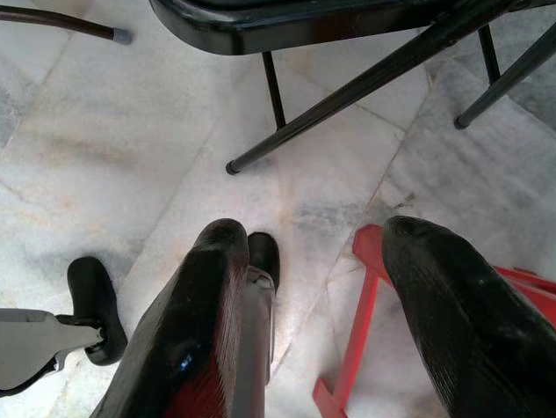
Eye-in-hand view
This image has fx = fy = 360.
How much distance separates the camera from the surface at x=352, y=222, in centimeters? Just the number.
65
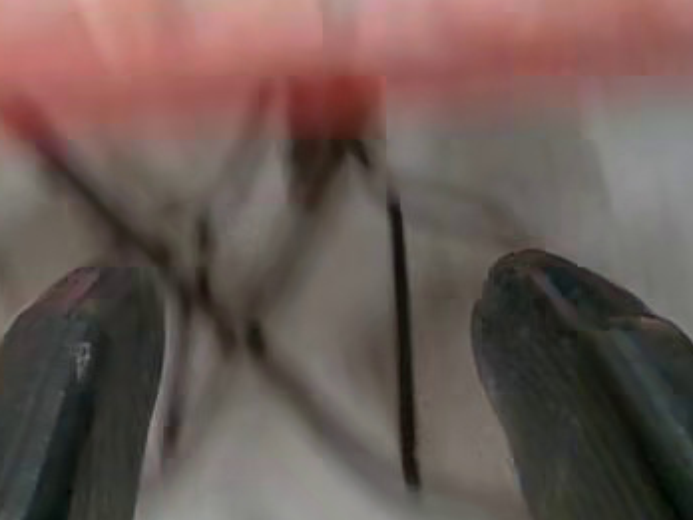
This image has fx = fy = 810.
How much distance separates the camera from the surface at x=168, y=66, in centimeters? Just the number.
18
